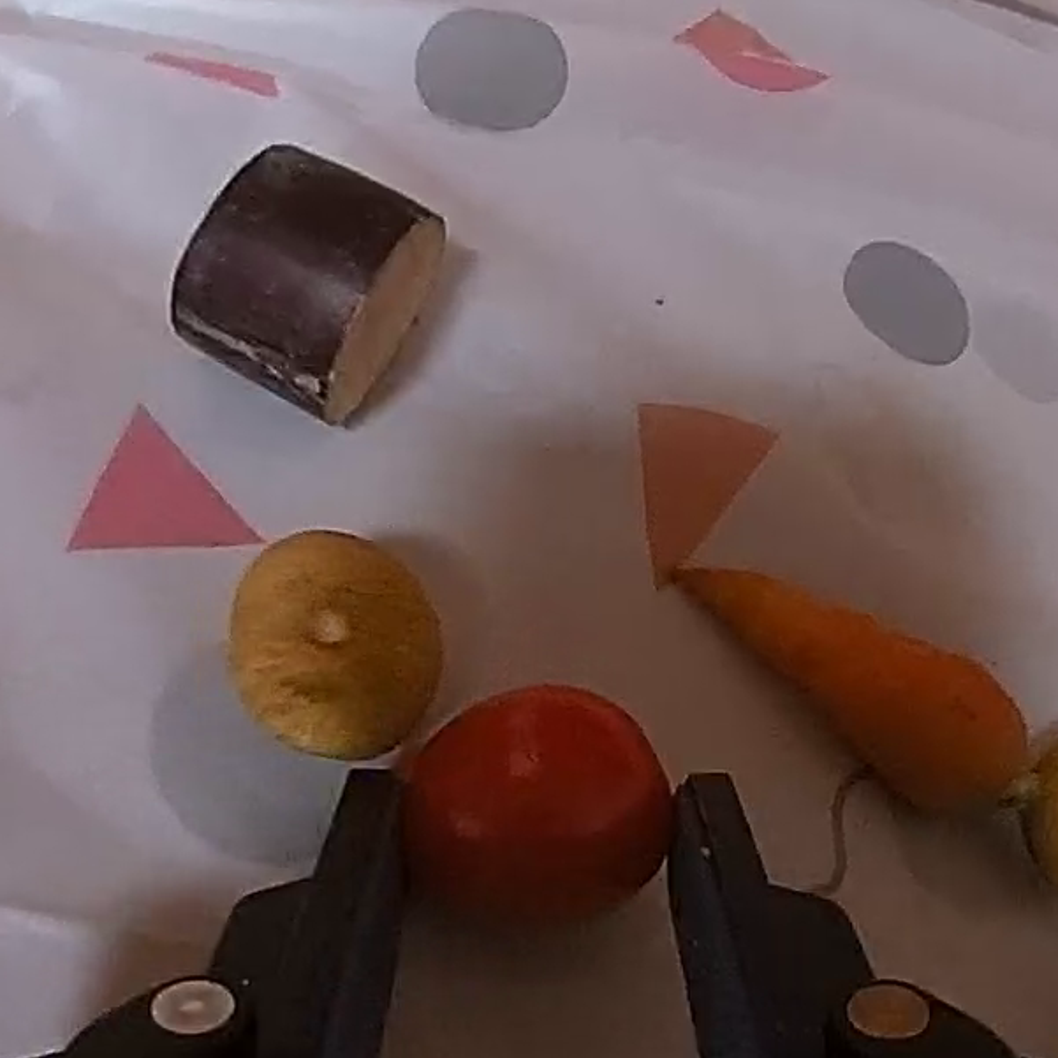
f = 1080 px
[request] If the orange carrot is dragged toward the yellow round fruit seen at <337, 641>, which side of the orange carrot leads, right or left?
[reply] Left
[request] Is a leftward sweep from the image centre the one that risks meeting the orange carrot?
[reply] No
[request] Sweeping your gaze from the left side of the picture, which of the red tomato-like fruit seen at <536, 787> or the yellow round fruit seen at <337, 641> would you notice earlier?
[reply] The yellow round fruit
